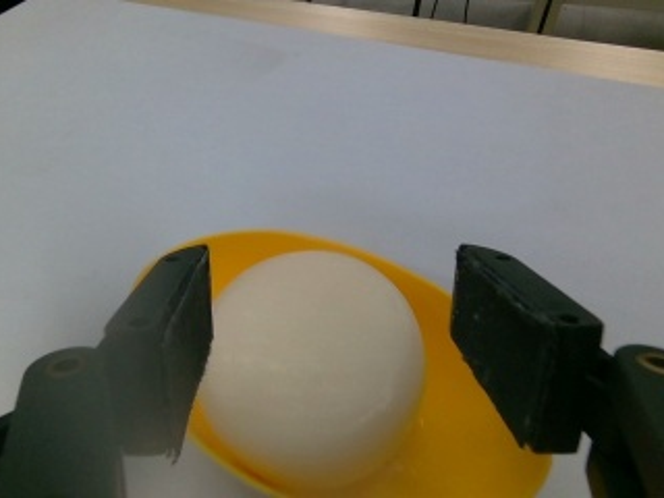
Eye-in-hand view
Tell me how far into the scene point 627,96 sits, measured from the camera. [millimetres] 284 mm
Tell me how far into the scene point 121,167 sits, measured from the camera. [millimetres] 266 mm
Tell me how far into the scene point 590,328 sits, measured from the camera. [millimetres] 71 mm
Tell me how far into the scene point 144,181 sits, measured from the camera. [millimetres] 257 mm
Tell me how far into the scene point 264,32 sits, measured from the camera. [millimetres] 359 mm
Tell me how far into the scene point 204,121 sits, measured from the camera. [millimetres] 290 mm
